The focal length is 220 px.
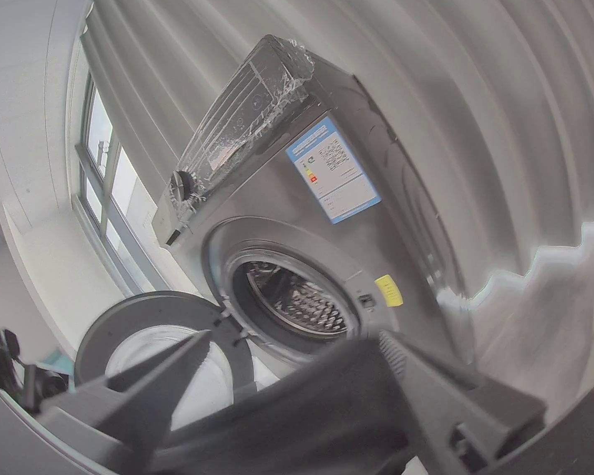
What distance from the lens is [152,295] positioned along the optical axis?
1.461ft

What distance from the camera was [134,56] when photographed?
0.735 meters

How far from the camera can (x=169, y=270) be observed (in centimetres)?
224.1

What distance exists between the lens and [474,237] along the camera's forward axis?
0.577 meters

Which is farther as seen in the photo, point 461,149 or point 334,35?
point 461,149

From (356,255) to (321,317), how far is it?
376mm

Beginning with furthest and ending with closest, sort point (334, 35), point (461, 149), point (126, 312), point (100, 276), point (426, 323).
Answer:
point (100, 276) → point (461, 149) → point (334, 35) → point (126, 312) → point (426, 323)

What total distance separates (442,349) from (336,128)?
360 mm

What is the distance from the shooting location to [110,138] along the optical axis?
5.070ft

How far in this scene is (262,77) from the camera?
207 mm

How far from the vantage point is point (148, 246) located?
87.10 inches

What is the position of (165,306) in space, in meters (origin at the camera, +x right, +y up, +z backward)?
(-0.309, -0.166, -0.451)

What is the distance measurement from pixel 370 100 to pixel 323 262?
0.453 m

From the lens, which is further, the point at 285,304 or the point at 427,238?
the point at 285,304

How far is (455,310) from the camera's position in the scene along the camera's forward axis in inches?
12.32

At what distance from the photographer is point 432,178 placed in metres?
0.530

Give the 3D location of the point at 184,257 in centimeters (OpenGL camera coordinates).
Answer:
(-29.6, -5.5, -52.8)

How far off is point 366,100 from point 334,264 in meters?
0.384

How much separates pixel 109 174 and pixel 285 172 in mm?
2637

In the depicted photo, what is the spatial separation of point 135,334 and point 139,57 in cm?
126.6

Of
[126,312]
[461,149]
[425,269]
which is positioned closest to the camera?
[425,269]

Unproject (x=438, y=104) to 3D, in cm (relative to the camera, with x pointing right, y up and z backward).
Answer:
(39.4, 36.2, -46.7)
